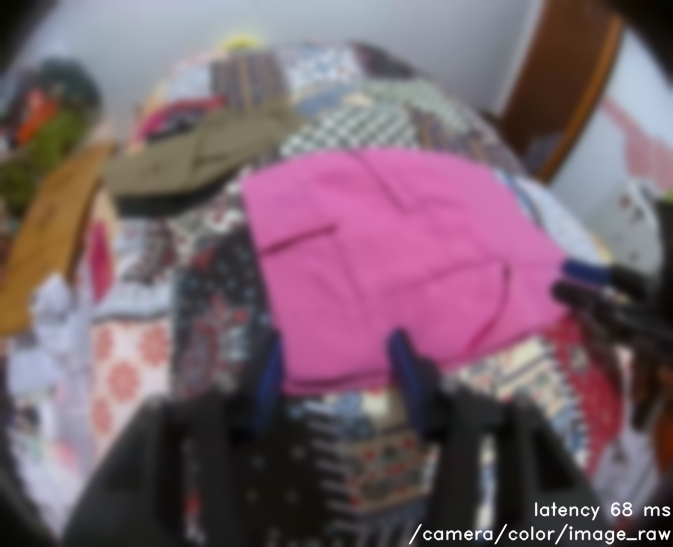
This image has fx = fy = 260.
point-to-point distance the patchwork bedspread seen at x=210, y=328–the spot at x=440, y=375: 13.5 centimeters
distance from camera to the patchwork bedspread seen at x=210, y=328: 14.9 centimeters
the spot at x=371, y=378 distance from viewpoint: 11.3 centimeters
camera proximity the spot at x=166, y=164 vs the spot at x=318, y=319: The spot at x=318, y=319
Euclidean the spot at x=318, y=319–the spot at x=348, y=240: 5.0 centimeters
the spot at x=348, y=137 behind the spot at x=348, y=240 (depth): 14.3 centimeters
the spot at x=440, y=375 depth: 8.4 centimeters
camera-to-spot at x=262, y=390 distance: 7.8 centimeters
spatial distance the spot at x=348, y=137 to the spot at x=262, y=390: 29.7 centimeters
